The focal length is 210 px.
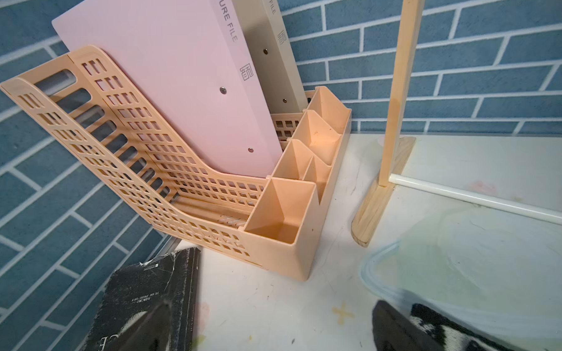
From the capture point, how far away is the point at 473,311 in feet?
0.72

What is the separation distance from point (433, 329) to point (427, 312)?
0.042 ft

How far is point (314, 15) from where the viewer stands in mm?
354

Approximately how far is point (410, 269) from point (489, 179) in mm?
188

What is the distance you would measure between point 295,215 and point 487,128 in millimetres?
375

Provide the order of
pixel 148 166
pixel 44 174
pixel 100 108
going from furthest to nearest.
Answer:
pixel 148 166 > pixel 100 108 > pixel 44 174

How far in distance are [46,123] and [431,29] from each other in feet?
1.76

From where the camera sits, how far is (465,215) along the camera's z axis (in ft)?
0.95

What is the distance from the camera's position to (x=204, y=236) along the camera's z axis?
1.019 feet

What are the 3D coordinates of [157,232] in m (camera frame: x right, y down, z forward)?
(-0.257, 0.112, 0.416)

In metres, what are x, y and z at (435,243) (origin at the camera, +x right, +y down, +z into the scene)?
(0.196, 0.081, 0.273)

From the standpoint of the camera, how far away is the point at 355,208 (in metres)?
0.33

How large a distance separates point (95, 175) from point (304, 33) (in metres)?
0.41

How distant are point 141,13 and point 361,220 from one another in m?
0.35

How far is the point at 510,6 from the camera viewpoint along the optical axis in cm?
29.0

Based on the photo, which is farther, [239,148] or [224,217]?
[224,217]

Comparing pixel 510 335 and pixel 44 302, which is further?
pixel 44 302

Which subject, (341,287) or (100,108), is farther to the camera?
(100,108)

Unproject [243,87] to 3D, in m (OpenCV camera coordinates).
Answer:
(-0.044, -0.093, 0.242)

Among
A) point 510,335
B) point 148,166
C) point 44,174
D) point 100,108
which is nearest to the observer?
point 510,335

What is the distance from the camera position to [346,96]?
0.43 metres

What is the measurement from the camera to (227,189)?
1.154 ft

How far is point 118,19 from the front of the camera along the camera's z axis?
223 mm
